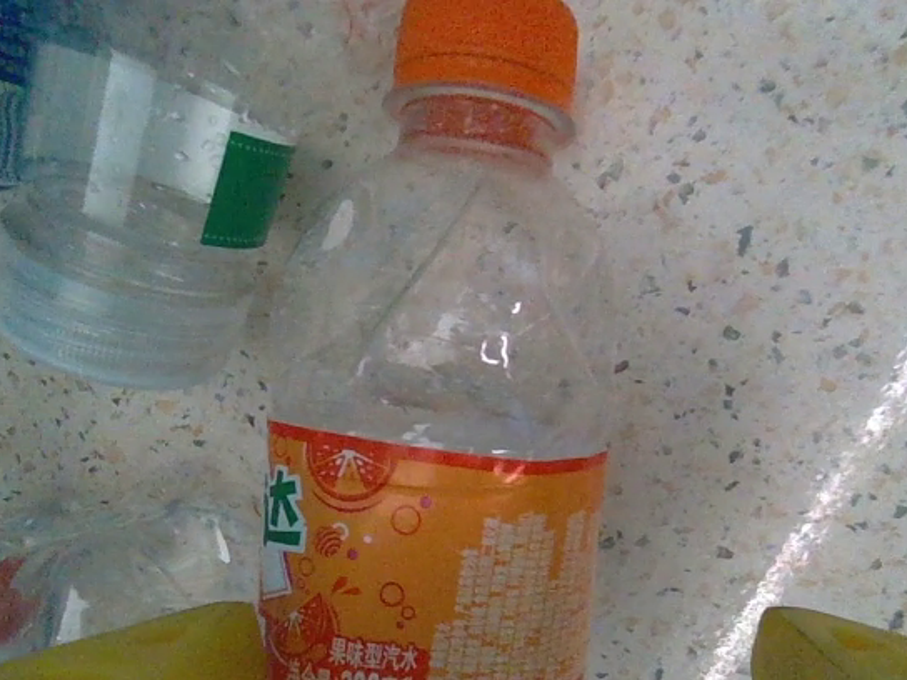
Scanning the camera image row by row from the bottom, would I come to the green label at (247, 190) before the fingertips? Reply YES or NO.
NO
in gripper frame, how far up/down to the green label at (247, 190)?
0.055 m up
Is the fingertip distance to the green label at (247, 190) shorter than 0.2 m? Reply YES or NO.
YES
